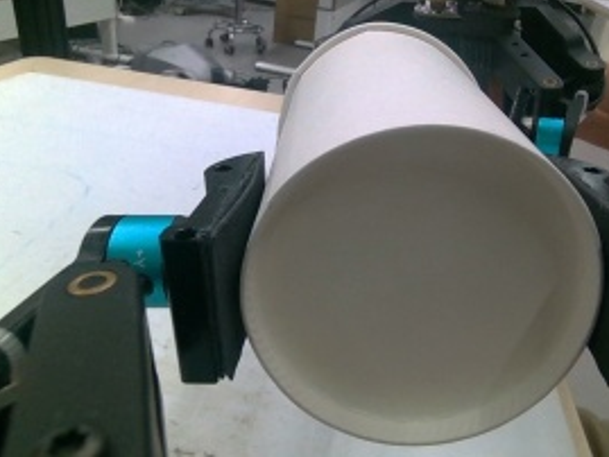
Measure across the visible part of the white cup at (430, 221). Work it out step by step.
Real size ≈ 5.4 cm
Opposite edges: (266, 368), (525, 138)
Size in pixels = √((525 - 266)² + (368 - 138)²) = 346 px
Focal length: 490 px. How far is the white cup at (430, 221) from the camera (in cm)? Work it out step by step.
Distance from the camera = focal length × real size / size in pixels = 490 × 5.4 / 346 = 7.6 cm
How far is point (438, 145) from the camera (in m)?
0.070
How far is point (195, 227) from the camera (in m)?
0.075
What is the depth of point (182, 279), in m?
0.073
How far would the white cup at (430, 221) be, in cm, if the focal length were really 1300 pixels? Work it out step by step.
Distance from the camera = focal length × real size / size in pixels = 1300 × 5.4 / 346 = 20.3 cm
